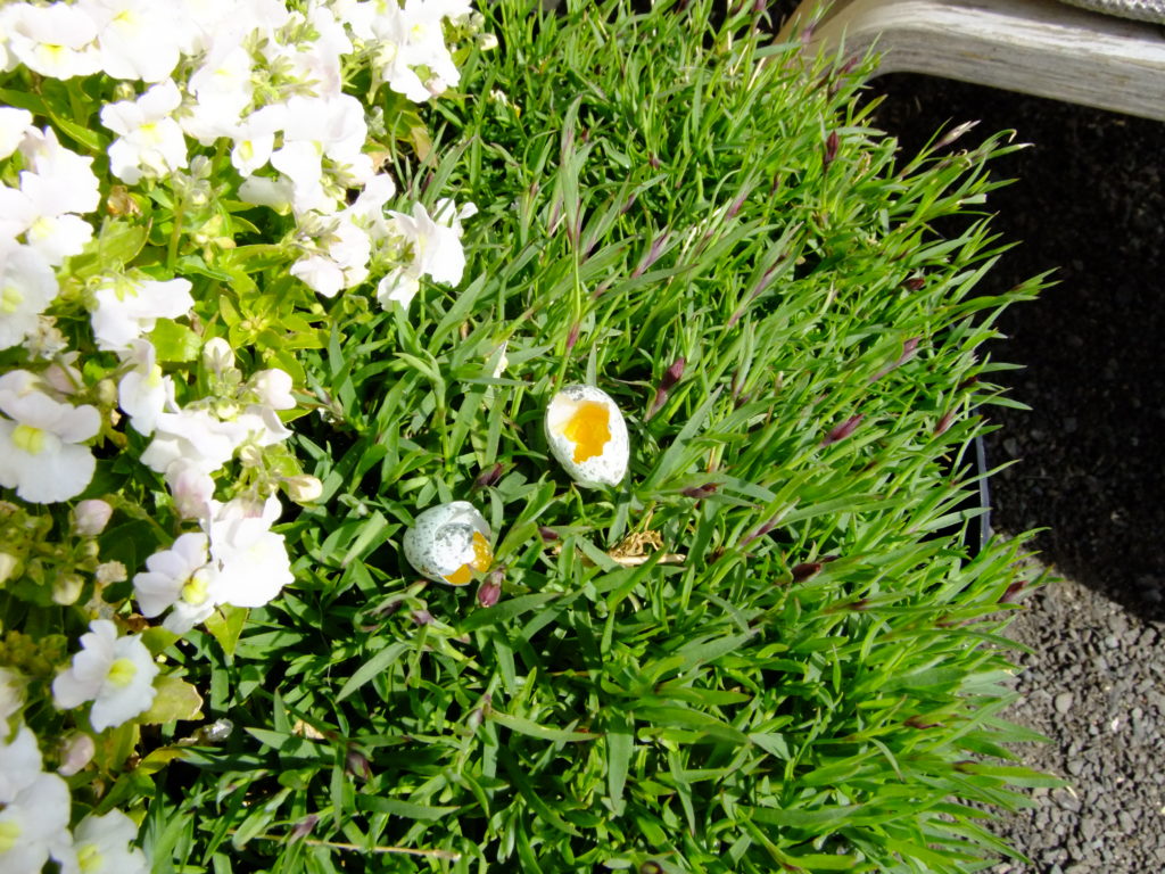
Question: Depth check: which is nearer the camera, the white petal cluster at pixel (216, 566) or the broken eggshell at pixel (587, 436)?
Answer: white petal cluster

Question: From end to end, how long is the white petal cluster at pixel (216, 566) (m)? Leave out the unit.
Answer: 0.030

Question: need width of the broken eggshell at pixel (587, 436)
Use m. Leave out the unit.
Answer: 0.016

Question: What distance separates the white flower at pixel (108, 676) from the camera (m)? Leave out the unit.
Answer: 0.244

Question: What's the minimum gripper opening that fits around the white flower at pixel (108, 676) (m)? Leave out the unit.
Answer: 0.016

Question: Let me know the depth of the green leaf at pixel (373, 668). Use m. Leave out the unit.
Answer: 0.277

